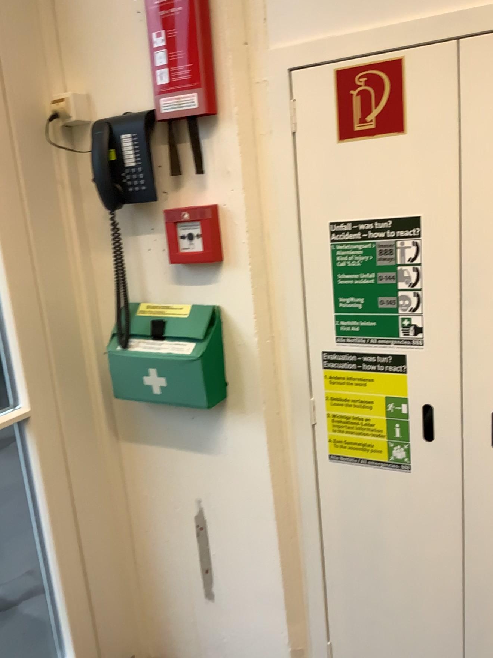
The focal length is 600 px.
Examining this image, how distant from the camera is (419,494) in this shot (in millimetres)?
1387

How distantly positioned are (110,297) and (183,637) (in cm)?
106

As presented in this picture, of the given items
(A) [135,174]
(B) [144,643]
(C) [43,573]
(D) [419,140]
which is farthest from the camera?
(B) [144,643]

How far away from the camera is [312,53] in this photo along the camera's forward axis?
125 centimetres

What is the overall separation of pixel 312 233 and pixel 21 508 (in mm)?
1550

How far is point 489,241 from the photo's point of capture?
119cm

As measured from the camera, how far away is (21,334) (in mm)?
1517

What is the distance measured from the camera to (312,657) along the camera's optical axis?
164 cm

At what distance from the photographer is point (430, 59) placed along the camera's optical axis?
1162mm

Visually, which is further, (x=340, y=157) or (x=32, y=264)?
(x=32, y=264)

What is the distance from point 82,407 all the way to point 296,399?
0.61 metres

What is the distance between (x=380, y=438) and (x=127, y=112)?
992mm

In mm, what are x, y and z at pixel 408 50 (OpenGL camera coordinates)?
(317, 545, -1173)

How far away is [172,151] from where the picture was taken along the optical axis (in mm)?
1436

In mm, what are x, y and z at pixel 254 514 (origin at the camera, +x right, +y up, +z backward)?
(20, -490, -1589)

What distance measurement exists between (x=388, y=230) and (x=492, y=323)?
0.29 m

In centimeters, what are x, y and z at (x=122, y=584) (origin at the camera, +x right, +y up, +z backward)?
(-38, -78, -184)

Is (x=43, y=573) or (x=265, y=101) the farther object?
(x=43, y=573)

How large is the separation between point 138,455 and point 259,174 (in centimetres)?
86

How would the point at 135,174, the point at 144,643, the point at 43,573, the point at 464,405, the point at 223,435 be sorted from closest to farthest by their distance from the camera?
the point at 464,405, the point at 135,174, the point at 223,435, the point at 43,573, the point at 144,643

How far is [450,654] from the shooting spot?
144cm

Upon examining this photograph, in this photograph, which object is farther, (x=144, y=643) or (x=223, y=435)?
(x=144, y=643)

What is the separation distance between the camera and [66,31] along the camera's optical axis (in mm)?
1534
